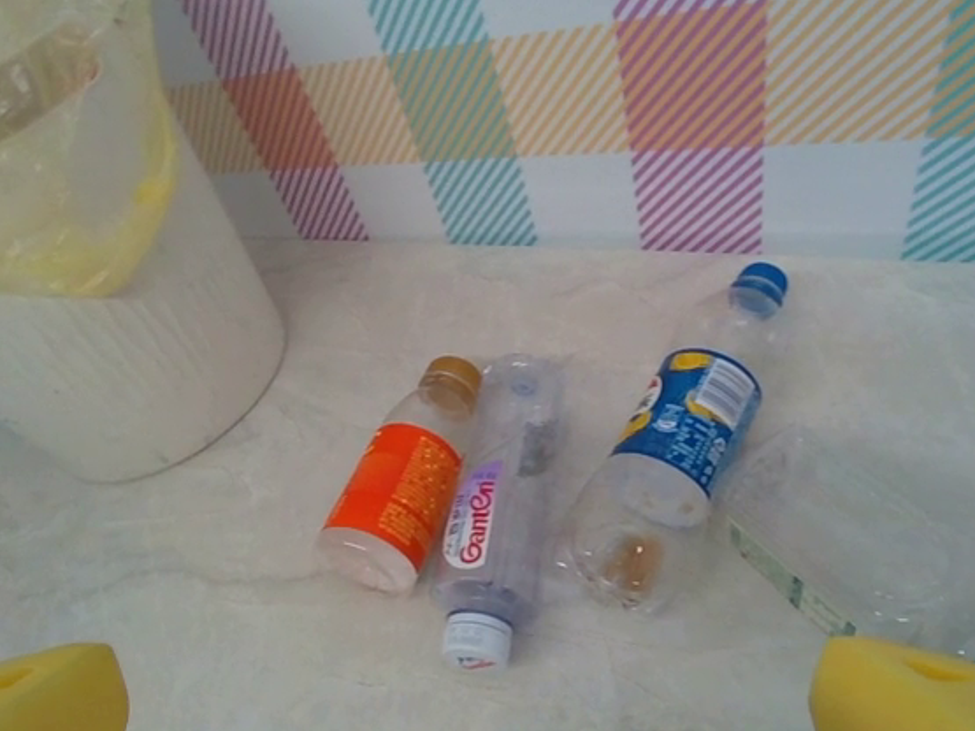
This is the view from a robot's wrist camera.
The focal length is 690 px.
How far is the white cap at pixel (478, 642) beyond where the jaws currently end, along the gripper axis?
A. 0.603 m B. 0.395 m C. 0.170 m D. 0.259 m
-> C.
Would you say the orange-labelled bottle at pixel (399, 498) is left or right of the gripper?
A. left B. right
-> A.
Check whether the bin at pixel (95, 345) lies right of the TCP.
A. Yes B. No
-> B.
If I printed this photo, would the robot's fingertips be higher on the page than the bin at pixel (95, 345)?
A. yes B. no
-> B.
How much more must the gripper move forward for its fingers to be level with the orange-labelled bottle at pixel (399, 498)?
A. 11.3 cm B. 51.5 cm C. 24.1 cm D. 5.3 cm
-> C.
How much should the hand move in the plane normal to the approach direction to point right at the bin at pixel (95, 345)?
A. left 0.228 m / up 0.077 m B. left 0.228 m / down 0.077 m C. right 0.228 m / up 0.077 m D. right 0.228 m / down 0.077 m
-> B.
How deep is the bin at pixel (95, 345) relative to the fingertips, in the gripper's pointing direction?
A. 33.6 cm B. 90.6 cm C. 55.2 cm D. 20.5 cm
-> A.
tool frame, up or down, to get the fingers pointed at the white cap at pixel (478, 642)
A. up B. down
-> B.
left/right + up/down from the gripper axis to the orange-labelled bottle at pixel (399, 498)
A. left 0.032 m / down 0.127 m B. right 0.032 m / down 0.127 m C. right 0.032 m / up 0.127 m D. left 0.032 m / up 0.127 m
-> A.
